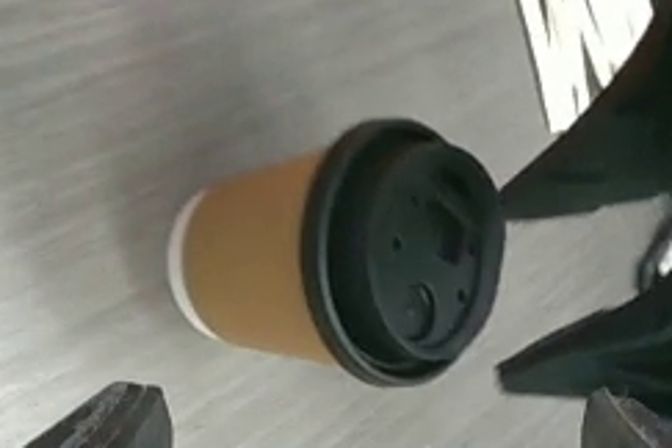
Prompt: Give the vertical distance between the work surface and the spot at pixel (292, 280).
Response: It's 7.8 cm up.

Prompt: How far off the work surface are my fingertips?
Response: I'd estimate 22.5 cm.

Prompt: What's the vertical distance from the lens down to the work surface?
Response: The camera is at 32.6 cm.

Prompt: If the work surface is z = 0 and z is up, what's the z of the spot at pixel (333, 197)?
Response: It's 9.5 cm up.

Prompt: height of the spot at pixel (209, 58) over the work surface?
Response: Its height is 0.0 cm.

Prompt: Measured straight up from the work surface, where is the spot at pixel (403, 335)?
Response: Its height is 10.2 cm.

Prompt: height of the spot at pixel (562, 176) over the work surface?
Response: Its height is 11.6 cm.

